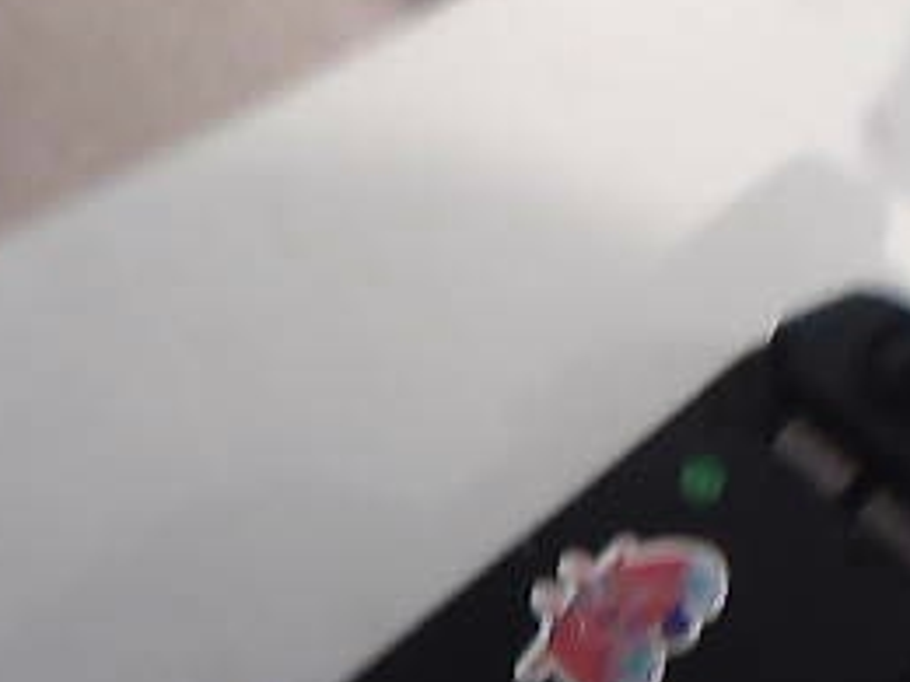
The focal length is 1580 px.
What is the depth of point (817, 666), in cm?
34.5
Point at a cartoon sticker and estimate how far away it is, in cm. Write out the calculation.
Location: (628, 610)
Edge pixels: (529, 602), (697, 637)
Size in the image = sqrt((697 - 529)^2 + (637 - 602)^2) = 172 px
Physical size: about 3.7 cm
Depth = focal length * physical size / size in the image = 1580 * 3.7 / 172 = 34.0 cm
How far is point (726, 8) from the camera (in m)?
0.489
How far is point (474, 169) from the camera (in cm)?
43.7
